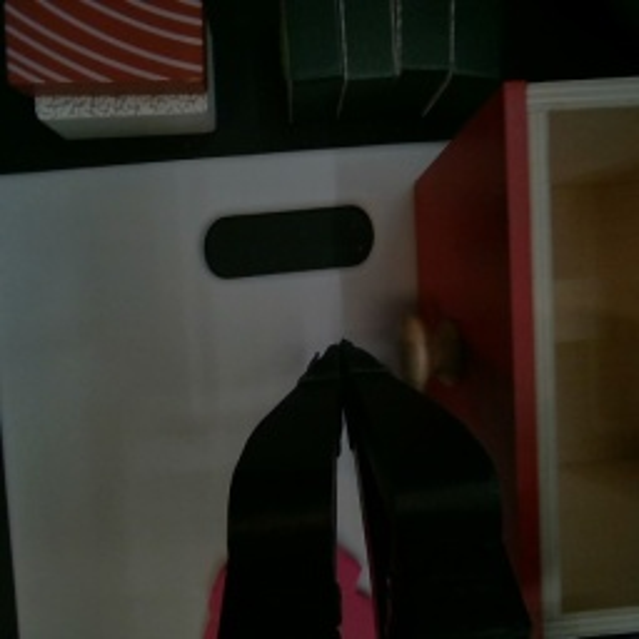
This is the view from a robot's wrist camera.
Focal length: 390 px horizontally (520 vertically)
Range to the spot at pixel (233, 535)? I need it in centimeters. Approximately 7.1 cm.
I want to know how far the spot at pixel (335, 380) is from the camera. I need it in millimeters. Approximately 112 mm.
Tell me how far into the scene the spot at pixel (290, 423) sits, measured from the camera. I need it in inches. Approximately 3.6 in.
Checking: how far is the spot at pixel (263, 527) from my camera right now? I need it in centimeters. Approximately 7.1 cm.
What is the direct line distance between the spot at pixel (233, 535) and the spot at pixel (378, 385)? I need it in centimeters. Approximately 5.0 cm.
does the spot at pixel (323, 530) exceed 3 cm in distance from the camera Yep.
